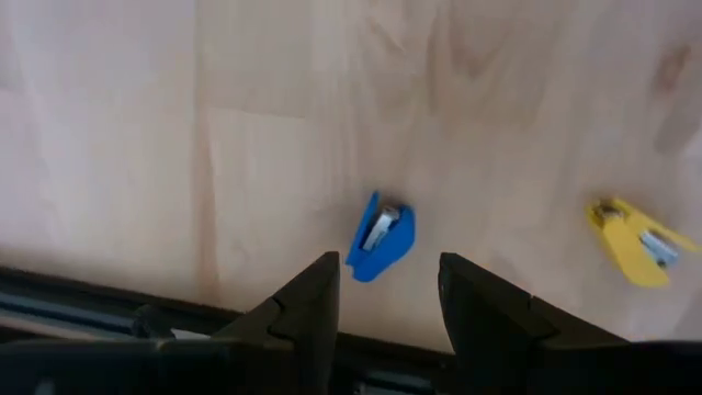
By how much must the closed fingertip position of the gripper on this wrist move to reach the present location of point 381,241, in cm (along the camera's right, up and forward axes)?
(0.3, 0.0, 6.2)

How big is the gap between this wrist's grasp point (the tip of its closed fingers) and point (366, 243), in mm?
64

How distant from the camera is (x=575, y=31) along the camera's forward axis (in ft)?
0.423

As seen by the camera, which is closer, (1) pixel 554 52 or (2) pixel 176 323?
(1) pixel 554 52

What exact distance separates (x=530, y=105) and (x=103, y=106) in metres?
0.196

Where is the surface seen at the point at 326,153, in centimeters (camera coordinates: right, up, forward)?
(-1.3, 2.3, 16.5)

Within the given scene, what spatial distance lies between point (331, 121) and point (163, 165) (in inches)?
3.63

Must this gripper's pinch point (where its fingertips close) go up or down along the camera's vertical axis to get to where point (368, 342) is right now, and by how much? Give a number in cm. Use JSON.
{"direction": "down", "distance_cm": 6.4}

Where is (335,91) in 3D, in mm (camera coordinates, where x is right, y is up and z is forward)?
(-8, 47, 152)

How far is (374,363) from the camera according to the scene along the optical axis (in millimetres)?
199

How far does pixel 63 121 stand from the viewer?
0.587ft

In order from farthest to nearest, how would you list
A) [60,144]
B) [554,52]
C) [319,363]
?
1. [60,144]
2. [554,52]
3. [319,363]

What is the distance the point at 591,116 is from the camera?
0.141m

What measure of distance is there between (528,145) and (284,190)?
0.371 ft

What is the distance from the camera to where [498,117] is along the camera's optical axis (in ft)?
0.481

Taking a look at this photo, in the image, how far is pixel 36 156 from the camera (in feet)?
0.627

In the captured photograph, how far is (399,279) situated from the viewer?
19.0 cm

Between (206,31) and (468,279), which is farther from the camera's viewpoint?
(206,31)

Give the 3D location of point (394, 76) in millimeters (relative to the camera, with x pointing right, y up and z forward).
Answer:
(17, 51, 146)

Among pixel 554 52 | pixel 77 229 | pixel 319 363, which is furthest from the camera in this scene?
pixel 77 229

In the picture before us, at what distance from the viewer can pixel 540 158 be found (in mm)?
151

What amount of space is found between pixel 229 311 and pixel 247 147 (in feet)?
0.351

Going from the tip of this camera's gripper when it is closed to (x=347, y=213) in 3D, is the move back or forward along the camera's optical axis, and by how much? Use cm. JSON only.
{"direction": "forward", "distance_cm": 6.8}

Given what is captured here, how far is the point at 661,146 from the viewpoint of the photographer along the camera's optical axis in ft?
0.466

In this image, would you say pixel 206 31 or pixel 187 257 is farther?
pixel 187 257

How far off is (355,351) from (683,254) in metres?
0.166
